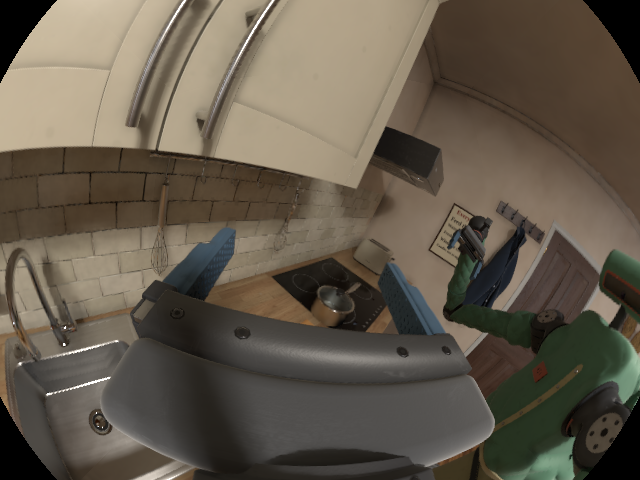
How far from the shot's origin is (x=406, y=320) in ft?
0.359

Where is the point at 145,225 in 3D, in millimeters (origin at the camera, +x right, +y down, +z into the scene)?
(-471, -39, 445)

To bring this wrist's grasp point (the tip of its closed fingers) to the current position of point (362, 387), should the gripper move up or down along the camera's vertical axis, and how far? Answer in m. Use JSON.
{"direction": "down", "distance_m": 0.025}

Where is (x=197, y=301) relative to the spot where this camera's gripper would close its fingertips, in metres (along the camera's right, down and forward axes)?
(-0.032, 0.006, -0.094)

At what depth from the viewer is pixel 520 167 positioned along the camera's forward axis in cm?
110.4

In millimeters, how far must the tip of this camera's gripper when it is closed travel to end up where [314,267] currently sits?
1141

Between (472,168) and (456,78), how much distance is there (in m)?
0.801

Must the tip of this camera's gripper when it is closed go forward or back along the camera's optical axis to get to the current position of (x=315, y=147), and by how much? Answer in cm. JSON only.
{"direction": "forward", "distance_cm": 19.2}

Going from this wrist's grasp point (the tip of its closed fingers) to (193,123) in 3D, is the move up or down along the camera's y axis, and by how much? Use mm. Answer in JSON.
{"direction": "up", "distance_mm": 135}

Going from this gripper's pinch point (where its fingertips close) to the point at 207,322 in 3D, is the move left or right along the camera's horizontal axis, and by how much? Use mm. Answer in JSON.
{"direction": "left", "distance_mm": 26}

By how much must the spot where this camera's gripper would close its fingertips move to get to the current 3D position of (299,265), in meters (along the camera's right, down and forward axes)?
(-0.113, 0.136, 1.091)

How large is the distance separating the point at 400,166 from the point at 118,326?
105.1 cm

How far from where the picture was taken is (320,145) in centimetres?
35.1

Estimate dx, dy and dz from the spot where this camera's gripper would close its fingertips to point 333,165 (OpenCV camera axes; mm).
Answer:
(34, -163, 262)

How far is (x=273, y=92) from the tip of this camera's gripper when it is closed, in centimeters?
22.6

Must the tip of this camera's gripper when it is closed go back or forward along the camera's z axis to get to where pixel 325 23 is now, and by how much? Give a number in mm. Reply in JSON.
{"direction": "forward", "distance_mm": 47}

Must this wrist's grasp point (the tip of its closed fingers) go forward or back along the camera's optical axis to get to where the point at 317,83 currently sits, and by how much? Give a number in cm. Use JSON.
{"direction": "forward", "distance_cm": 11.7}

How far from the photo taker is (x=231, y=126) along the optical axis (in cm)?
21.1

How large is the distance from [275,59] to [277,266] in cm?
97.9

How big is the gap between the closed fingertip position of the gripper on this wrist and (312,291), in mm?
936
